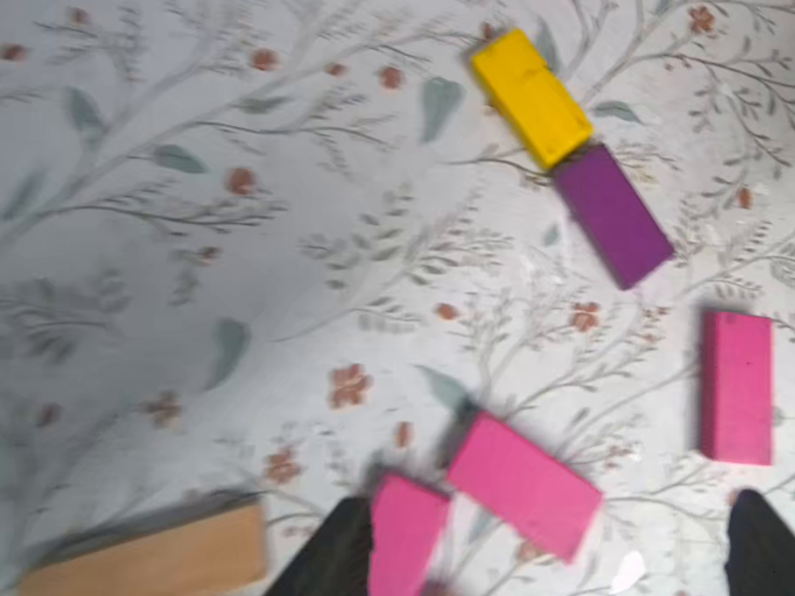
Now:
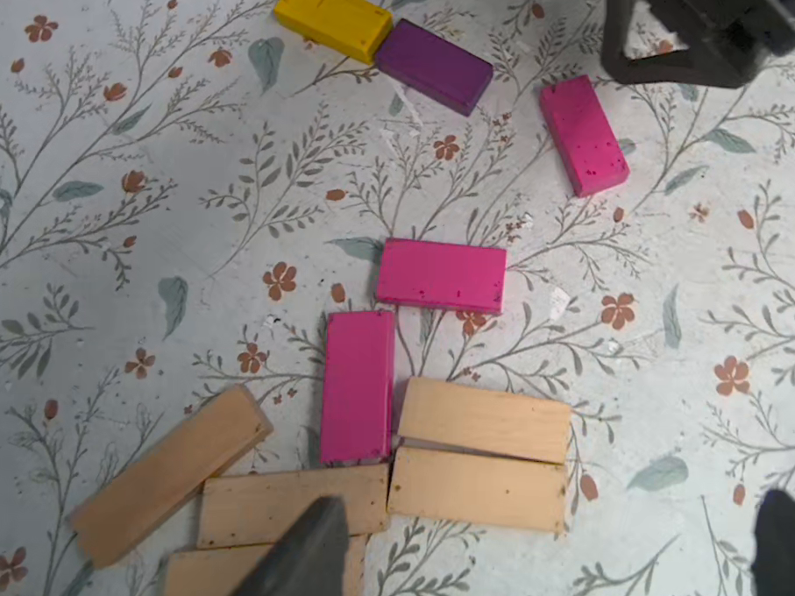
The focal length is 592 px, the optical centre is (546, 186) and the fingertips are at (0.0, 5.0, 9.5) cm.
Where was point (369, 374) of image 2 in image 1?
[402, 568]
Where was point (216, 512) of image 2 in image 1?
out of view
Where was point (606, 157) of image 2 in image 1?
[750, 421]
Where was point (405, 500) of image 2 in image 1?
out of view
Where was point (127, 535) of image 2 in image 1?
out of view
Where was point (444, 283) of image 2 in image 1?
[525, 505]
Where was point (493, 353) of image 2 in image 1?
out of view
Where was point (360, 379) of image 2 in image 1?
[390, 571]
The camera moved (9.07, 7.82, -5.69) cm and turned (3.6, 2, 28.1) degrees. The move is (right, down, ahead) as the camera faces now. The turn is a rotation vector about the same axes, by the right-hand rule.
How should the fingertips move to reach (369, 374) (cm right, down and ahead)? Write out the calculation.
In image 1: (402, 568)
Lens distortion: small
Without the rotation = (402, 568) rotated by (-3.6, -2, -28.1) degrees = (590, 653)
Disparity in y = 653 − 374 = 279 px
Pixels from centre = 653 − 186 = 467 px
Depth = (focal length × move down − pixels from centre × move ahead) ÷ disparity = (592 × 7.82 − 467 × (-5.69)) ÷ 279 = (4629.44 − (-2657.23)) ÷ 279 = 7286.67 ÷ 279 = 26.1 cm
Right of the camera ≈ -7.8 cm
Down from the camera ≈ 7.8 cm
From the fingertips = (right, down, depth) − fingertips = (-7.8, 7.8, 26.1) − (0.0, 5.0, 9.5) = (-7.8, 2.8, 16.6) cm
Between the fingers? no
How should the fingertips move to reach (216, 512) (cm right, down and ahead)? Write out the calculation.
In image 1: out of view, so can't triangulate
Depth ≈ 24.0 cm
Right of the camera ≈ -13.4 cm
Down from the camera ≈ 12.4 cm
From the fingertips = (right, down, depth) − fingertips = (-13.4, 12.4, 24.0) − (0.0, 5.0, 9.5) = (-13.4, 7.4, 14.5) cm
Between the fingers? no
